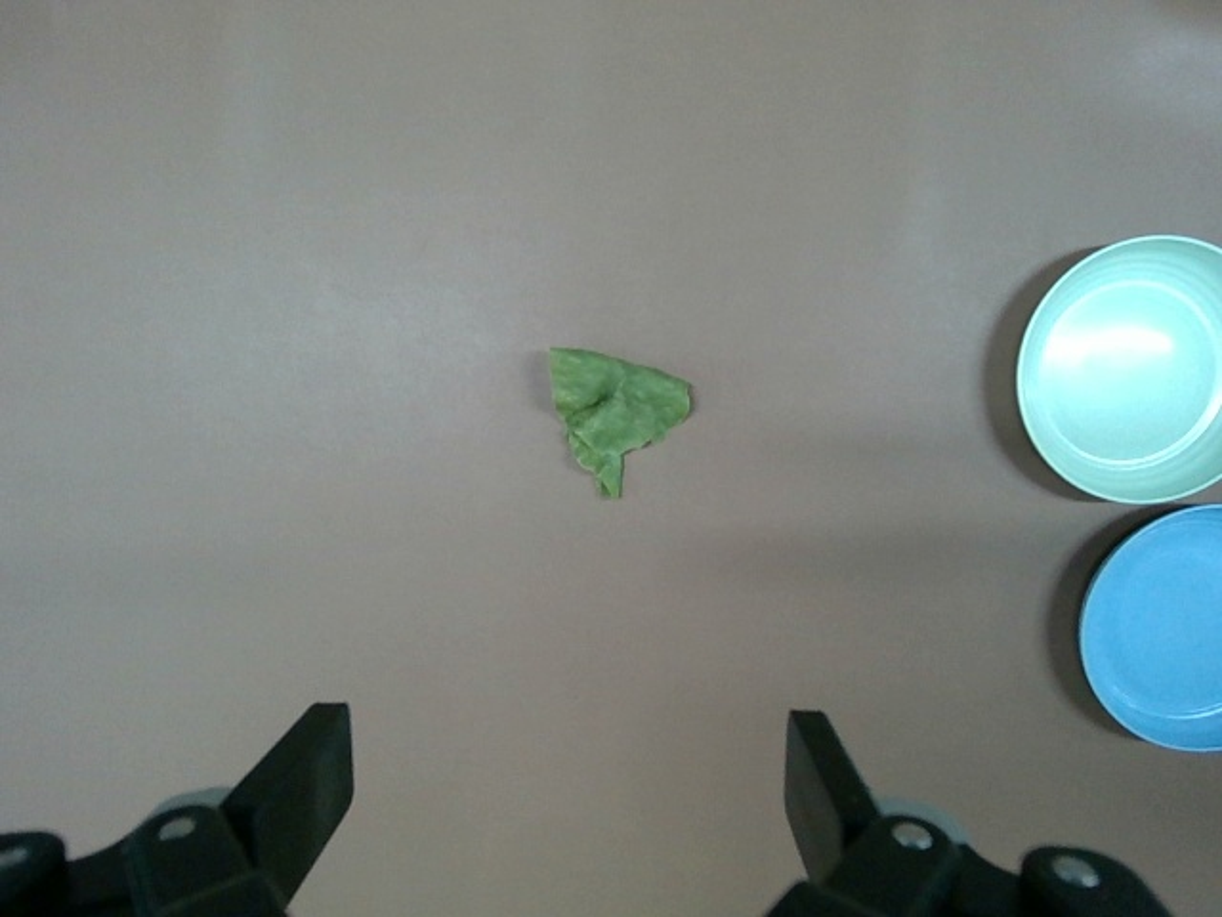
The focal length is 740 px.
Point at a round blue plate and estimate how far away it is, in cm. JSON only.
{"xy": [1154, 627], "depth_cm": 58.4}
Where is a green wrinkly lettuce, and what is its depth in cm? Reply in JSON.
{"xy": [615, 411], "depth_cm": 56.5}
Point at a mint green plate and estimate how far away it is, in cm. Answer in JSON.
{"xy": [1121, 369], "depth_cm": 55.8}
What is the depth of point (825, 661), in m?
0.596
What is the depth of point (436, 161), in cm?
55.9
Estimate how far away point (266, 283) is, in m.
0.570
